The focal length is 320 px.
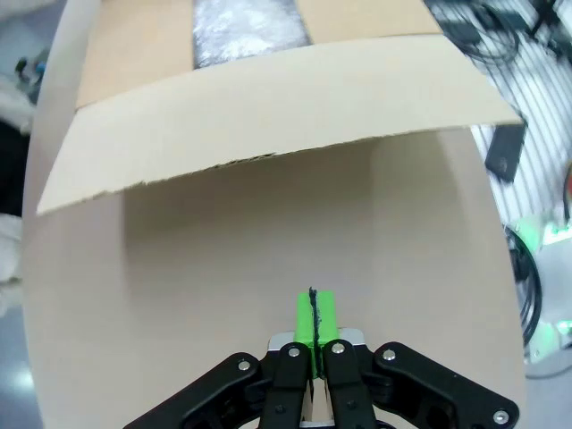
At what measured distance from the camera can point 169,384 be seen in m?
0.289

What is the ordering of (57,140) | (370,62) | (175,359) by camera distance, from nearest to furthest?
(370,62) < (175,359) < (57,140)

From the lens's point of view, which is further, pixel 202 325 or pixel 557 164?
pixel 557 164

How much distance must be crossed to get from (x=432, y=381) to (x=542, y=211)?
541 mm

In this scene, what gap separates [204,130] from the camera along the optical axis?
0.187 m

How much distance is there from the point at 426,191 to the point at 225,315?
239 millimetres

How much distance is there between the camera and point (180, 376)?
11.45 inches

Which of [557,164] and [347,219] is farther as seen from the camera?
[557,164]

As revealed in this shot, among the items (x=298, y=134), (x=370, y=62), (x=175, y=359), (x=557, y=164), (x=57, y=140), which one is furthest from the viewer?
(x=557, y=164)

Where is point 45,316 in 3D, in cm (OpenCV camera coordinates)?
(-30.2, 12.4, 31.5)

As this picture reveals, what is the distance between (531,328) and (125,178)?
531 millimetres

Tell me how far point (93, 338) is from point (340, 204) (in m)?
0.311

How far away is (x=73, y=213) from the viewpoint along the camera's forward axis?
1.119 ft

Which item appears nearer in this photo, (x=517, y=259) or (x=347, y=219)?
(x=347, y=219)

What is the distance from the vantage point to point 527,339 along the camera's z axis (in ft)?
1.182

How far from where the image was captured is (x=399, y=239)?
30.7 centimetres

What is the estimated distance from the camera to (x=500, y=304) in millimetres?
283

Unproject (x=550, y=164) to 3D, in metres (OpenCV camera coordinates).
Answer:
(0.500, -0.101, 0.455)

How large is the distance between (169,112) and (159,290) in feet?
0.614

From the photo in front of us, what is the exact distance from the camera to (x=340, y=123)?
0.557 feet

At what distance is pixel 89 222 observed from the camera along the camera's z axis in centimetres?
33.7

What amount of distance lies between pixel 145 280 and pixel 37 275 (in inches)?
6.82

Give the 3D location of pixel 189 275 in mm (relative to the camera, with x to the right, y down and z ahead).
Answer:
(-96, 57, 314)
